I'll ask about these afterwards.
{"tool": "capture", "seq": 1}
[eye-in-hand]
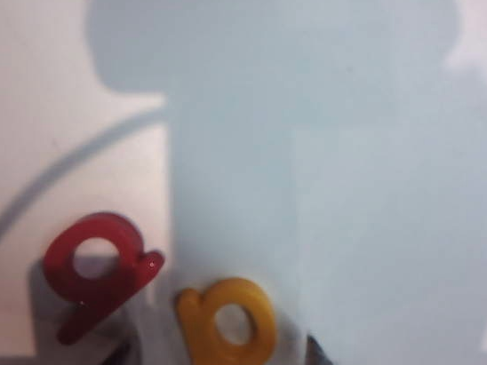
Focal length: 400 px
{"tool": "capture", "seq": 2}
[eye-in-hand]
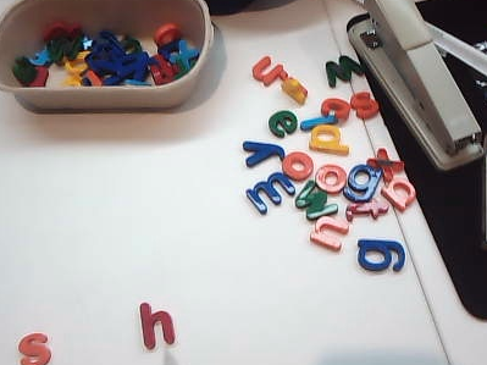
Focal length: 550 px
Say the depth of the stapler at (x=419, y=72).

16.3 in

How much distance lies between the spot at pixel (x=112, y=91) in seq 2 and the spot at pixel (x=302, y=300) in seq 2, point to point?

8.6 in

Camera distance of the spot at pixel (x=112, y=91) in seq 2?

17.2 in

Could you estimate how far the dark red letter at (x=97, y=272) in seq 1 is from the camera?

4.0 in

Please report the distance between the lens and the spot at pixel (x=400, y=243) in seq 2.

15.6 in

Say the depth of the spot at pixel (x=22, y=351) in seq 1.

4.2 in

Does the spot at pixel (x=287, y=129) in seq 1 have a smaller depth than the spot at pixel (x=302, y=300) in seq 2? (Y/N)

Y

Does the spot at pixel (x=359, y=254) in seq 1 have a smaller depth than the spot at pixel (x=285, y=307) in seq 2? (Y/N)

Y

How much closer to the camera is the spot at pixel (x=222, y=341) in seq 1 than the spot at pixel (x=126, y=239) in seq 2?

12.5 in

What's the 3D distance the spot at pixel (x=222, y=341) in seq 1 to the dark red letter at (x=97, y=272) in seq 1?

1.4 in

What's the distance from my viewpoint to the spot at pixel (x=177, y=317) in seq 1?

4.1 in

